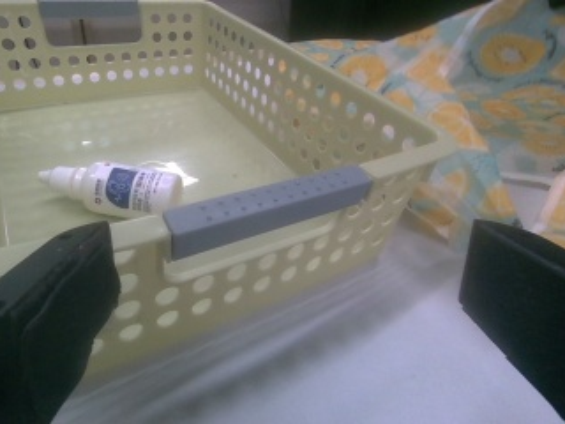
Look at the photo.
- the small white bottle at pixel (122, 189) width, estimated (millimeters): 29
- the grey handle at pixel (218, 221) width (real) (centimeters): 1.5
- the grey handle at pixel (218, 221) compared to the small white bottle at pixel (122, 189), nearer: grey handle
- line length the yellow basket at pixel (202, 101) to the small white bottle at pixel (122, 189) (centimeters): 18.2
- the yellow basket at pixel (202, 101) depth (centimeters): 37.0
